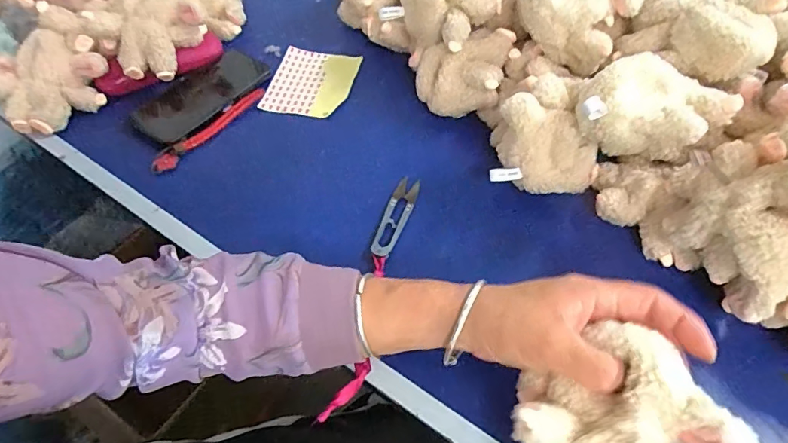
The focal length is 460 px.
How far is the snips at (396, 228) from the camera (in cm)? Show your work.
Edge pixels: (416, 179), (373, 273)
Real span ~ 9.9 cm
Span in the image = sqrt((416 - 373)**2 + (273 - 179)**2) = 103 px
Distance from the camera = focal length * real span / span in the image = 460 * 9.9 / 103 = 44.2 cm
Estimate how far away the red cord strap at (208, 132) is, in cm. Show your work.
Edge pixels: (152, 170), (262, 96)
Real span ~ 15.1 cm
Span in the image = sqrt((262 - 152)**2 + (170 - 96)**2) = 133 px
Distance from the camera = focal length * real span / span in the image = 460 * 15.1 / 133 = 52.2 cm
